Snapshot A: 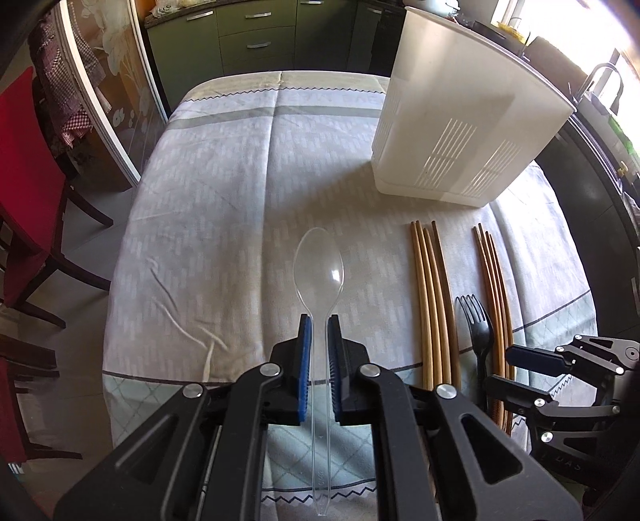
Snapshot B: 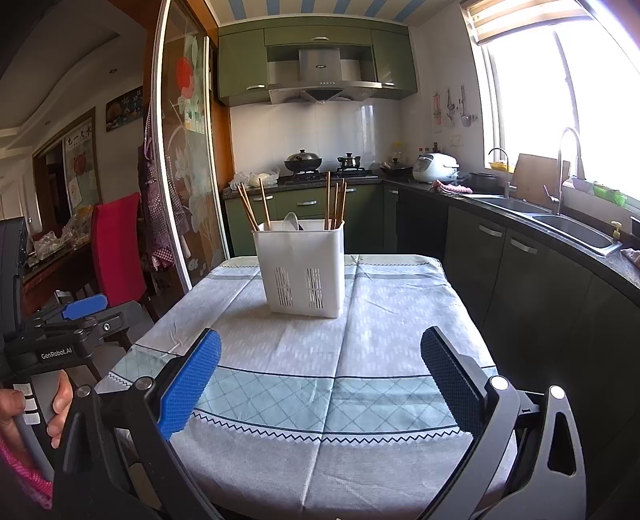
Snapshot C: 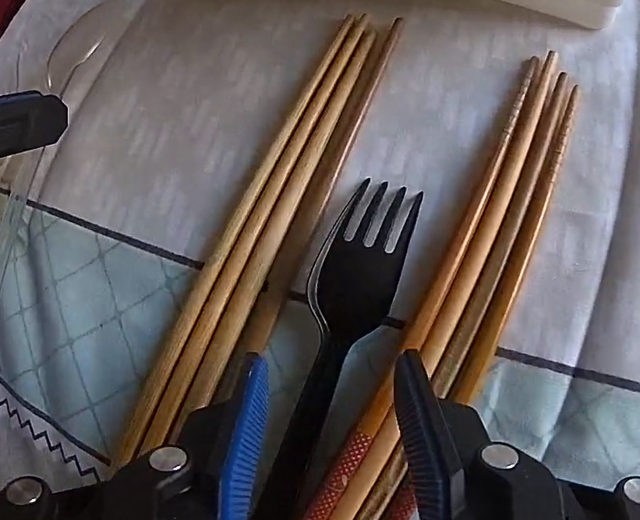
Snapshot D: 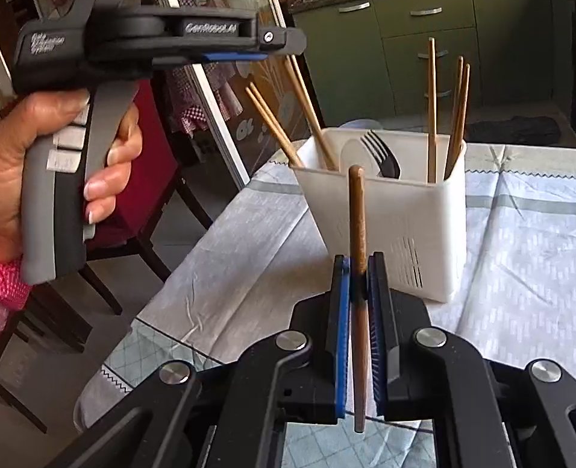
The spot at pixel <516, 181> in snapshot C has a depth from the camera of 145 millimetres.
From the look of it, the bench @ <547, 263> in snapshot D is 316 millimetres from the camera.
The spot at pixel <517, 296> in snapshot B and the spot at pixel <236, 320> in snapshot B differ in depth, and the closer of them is the spot at pixel <236, 320> in snapshot B.
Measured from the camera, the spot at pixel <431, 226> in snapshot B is 1259 millimetres away.
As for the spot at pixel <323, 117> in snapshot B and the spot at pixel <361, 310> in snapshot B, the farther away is the spot at pixel <323, 117> in snapshot B.
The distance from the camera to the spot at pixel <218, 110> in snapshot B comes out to 1683 millimetres.
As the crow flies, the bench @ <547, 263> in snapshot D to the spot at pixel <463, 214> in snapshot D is 131 millimetres.
